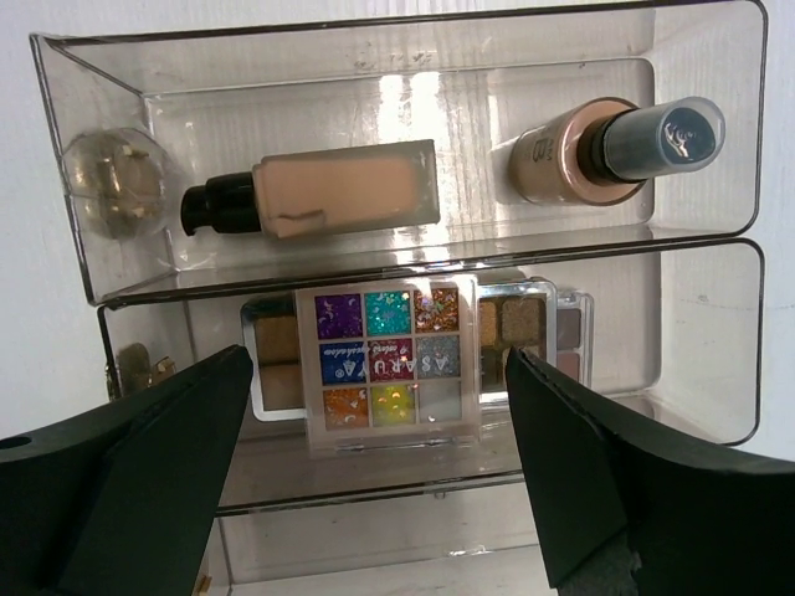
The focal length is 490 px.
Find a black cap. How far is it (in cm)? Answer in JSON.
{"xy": [221, 204], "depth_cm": 18.6}
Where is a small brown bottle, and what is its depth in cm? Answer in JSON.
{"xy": [591, 155], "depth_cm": 15.8}
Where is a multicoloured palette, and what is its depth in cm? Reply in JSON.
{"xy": [390, 356], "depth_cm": 19.4}
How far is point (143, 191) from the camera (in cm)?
17.5
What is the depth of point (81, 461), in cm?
7.1
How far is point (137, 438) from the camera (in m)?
0.086
